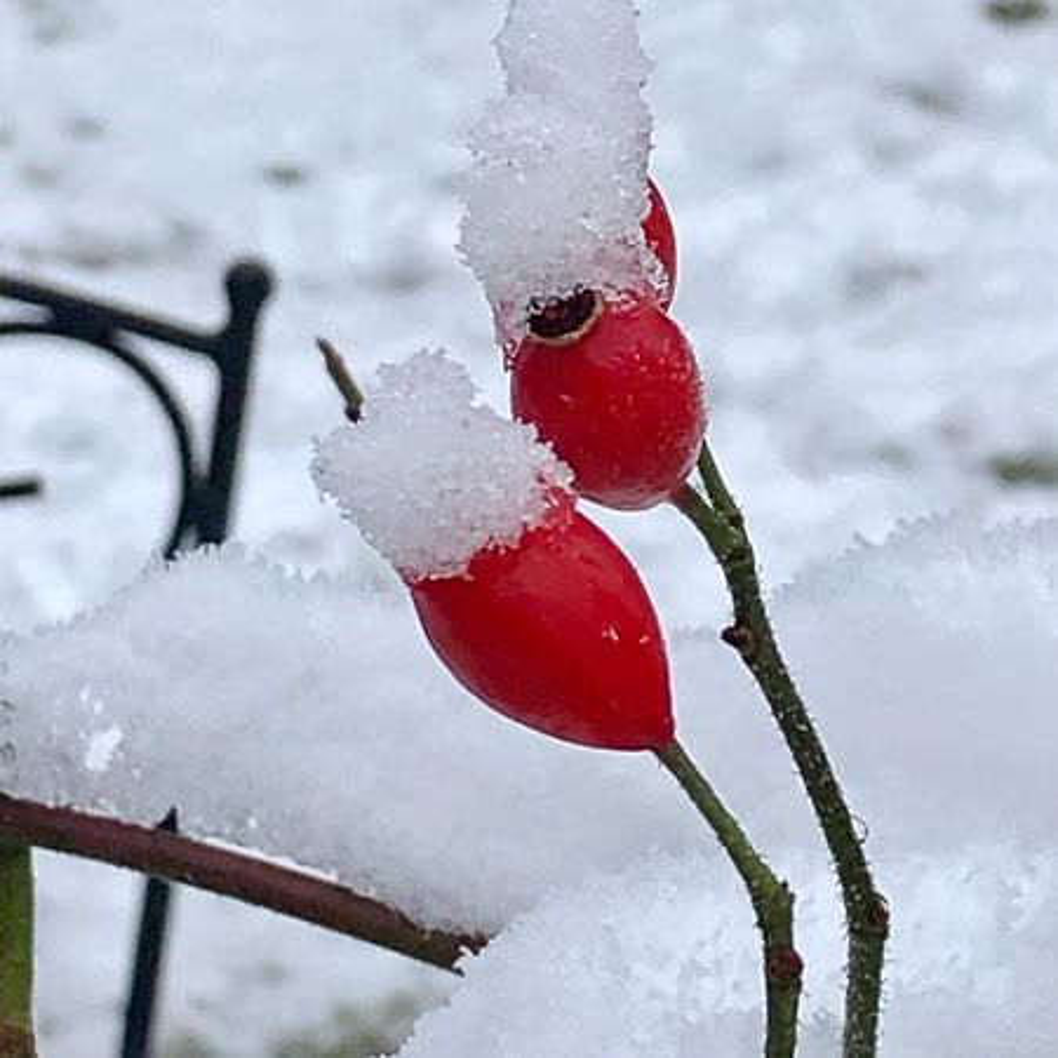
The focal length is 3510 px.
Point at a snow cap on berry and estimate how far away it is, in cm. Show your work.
Position in the image: (436, 469)
Edges: (332, 431), (551, 511)
Apparent size = √((551 − 332)² + (511 − 431)²) = 233 px
Real size ≈ 1.4 cm
Depth = focal length × real size / apparent size = 3510 × 1.4 / 233 = 21.1 cm
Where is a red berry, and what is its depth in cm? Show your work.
Position in the image: (556, 635)
Edges: (466, 572), (673, 725)
Apparent size = √((673 − 466)² + (725 − 572)²) = 257 px
Real size ≈ 1.6 cm
Depth = focal length × real size / apparent size = 3510 × 1.6 / 257 = 21.9 cm
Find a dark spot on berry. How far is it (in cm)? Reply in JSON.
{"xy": [563, 316], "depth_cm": 21.4}
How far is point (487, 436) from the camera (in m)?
0.21
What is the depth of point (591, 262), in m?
0.21
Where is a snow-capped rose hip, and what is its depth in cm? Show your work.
Position in the image: (501, 560)
Edges: (351, 391), (652, 748)
Apparent size = √((652 − 351)² + (748 − 391)²) = 467 px
Real size ≈ 2.9 cm
Depth = focal length × real size / apparent size = 3510 × 2.9 / 467 = 21.8 cm
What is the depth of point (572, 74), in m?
0.21
